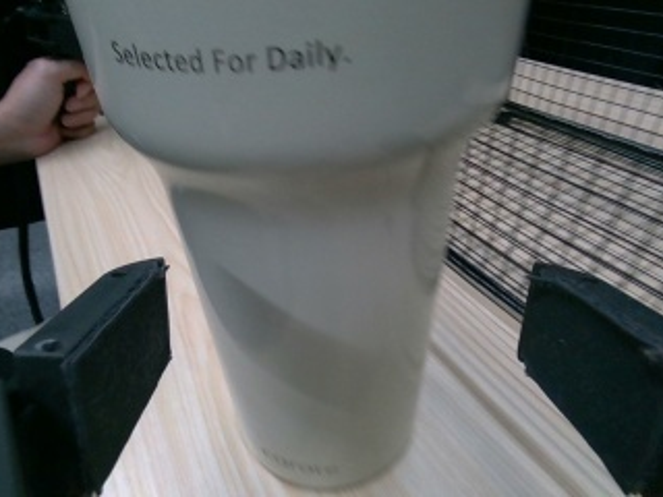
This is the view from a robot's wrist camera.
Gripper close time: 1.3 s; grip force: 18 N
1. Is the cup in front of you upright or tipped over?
Upright
2. From where this photo was taken, how far away is the spot at pixel [295, 421]?
Roughly 14.5 centimeters from the viewpoint.
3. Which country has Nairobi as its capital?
Kenya
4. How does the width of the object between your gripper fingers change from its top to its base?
Wider top, narrower base
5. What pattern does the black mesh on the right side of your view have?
A grid of thin lines
6. What is the distance between the camera and the tumbler near [318, 257]?
Its depth is about 10.3 centimeters.
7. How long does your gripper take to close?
My gripper takes 1.3 s to close.
8. If I drew a straight line from the spot at pixel [523, 452] to the spot at pixel [1, 288], how long would it be?
~153.0 centimeters
